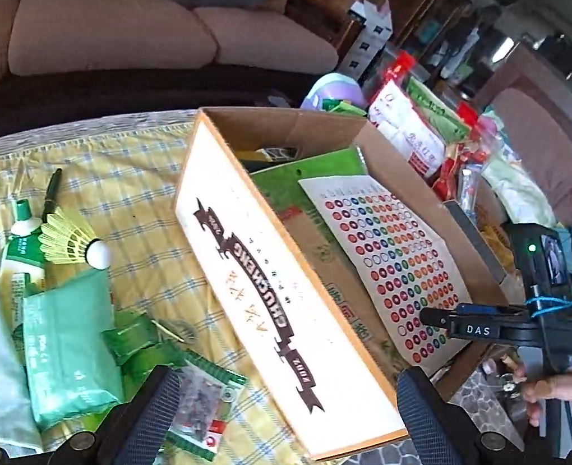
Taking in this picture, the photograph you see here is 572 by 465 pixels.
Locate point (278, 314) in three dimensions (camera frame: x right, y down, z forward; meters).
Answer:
(-0.006, 0.068, 0.282)

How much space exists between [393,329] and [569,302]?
0.167m

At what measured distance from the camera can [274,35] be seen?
3.841 feet

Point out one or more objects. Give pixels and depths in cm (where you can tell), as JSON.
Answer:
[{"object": "green pouch", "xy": [65, 346], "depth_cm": 22.6}, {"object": "sofa", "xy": [93, 10]}, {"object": "yellow shuttlecock", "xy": [71, 243], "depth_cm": 28.1}, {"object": "tube", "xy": [21, 251], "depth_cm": 27.8}, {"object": "cardboard box", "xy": [290, 307], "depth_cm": 27.0}, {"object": "pen", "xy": [50, 195], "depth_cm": 34.6}]

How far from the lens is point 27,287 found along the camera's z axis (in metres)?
0.258

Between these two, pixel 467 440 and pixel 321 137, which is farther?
pixel 321 137

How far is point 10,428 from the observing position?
0.587ft

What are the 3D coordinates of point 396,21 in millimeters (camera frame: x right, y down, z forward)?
(735, -1475, 1971)

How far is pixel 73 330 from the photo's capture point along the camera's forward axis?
0.236m

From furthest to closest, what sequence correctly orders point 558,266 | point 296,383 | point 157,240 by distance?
1. point 157,240
2. point 296,383
3. point 558,266

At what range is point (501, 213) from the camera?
125.0 cm

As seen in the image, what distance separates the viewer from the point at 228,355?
33.3cm

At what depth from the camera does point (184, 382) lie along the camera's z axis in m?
0.274

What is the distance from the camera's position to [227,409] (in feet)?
0.951

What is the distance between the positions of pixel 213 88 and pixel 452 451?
120.5cm

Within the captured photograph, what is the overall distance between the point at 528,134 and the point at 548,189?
287mm

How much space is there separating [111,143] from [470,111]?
2.305 ft

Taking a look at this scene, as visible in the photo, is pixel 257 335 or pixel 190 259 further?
pixel 190 259
